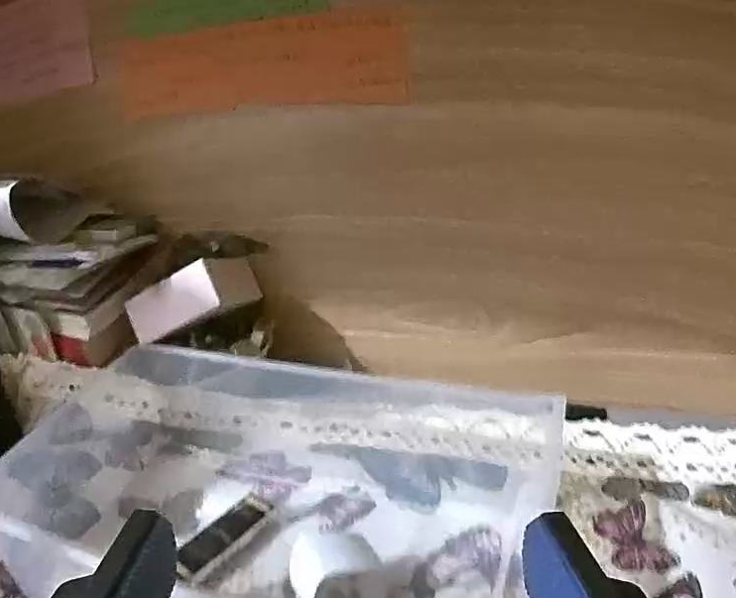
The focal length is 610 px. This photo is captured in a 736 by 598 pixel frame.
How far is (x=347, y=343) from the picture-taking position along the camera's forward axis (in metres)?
0.46

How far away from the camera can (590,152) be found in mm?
358

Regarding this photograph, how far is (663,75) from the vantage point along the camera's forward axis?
32.4 cm

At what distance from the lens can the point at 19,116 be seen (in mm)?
444

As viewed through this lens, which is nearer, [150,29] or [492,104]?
[492,104]

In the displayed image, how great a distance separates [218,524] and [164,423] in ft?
0.34

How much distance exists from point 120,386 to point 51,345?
0.267 ft

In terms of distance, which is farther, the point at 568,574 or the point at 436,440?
the point at 436,440

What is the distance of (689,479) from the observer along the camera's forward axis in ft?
1.05

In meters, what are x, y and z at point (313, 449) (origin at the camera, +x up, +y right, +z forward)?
(-0.094, -0.034, 0.375)

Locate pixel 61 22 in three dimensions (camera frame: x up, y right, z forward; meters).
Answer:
(0.223, -0.233, 0.400)

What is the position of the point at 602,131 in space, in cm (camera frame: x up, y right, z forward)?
(10.6, 14.4, 35.0)

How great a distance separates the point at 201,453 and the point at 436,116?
26.1 centimetres

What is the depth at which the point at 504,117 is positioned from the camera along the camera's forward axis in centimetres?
36.4

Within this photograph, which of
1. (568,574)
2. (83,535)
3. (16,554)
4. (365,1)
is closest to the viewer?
(568,574)

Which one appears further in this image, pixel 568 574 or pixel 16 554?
pixel 16 554

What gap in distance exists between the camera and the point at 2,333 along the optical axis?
0.38m

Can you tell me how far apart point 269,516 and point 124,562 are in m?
0.24

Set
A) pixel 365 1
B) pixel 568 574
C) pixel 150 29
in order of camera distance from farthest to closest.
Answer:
pixel 150 29 → pixel 365 1 → pixel 568 574

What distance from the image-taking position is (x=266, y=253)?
17.51 inches

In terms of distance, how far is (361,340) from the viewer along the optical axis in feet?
1.49

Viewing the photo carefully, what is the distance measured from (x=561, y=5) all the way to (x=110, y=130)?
0.33 meters

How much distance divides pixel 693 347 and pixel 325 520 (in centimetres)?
27.6
